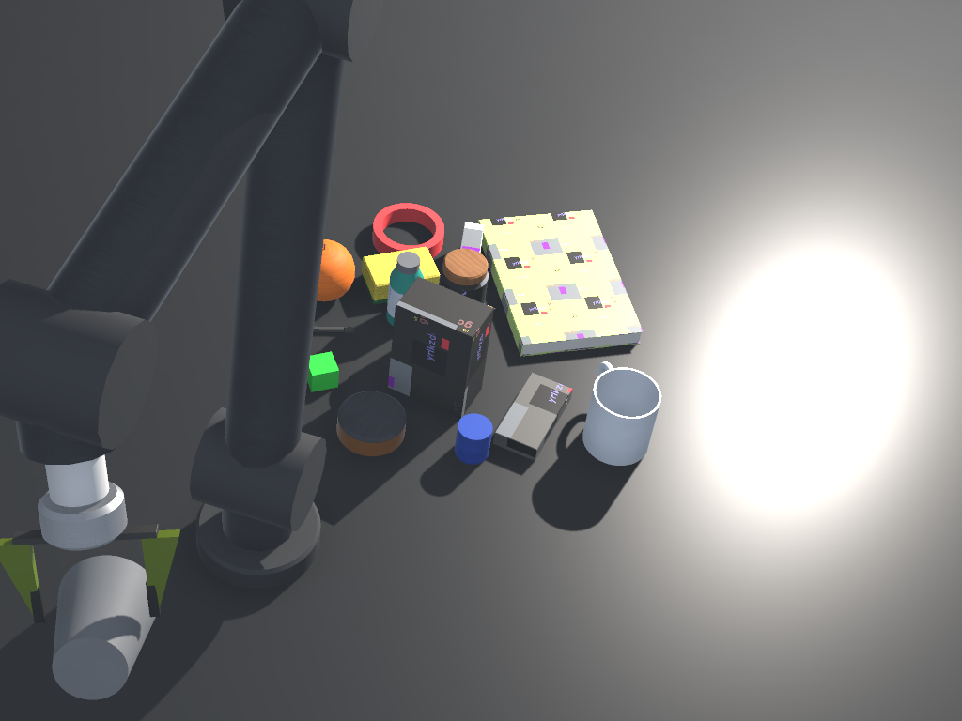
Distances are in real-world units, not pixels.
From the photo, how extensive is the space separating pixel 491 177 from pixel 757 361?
491 millimetres

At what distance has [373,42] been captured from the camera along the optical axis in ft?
8.66

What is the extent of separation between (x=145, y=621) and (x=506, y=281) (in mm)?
930

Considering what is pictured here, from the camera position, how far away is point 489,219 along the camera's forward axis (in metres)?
2.35

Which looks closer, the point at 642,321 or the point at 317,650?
the point at 317,650

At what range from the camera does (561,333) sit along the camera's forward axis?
220.6cm

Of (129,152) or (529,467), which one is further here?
(129,152)

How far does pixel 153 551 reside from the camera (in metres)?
1.42

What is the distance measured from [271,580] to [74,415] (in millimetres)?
634

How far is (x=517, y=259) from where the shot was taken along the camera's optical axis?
7.531 ft

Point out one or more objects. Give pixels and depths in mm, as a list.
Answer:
- mug (613,429): 2042 mm

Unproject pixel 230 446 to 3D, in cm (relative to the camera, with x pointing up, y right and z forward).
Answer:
(-9.3, -27.1, 180.1)

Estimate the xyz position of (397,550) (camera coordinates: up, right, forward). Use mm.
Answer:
(-224, -98, 1963)

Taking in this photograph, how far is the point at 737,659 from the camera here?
75.07 inches

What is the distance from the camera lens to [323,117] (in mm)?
1559

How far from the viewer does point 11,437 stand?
2.02 metres

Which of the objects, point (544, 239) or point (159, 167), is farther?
point (544, 239)

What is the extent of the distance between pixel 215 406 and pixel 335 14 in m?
0.75
